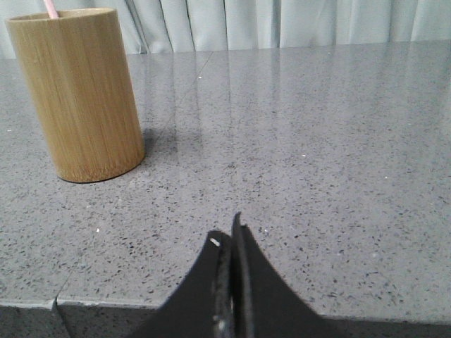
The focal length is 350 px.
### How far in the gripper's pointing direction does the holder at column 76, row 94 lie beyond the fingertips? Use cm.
That'd be 16.4 centimeters.

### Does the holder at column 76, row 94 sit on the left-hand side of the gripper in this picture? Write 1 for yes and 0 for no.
1

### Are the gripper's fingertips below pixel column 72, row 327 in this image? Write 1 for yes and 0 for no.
0.

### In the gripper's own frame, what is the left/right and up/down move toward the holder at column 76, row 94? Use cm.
Go 11.4 centimeters to the left and 2.6 centimeters up.

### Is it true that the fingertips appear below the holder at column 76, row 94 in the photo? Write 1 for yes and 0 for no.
1.

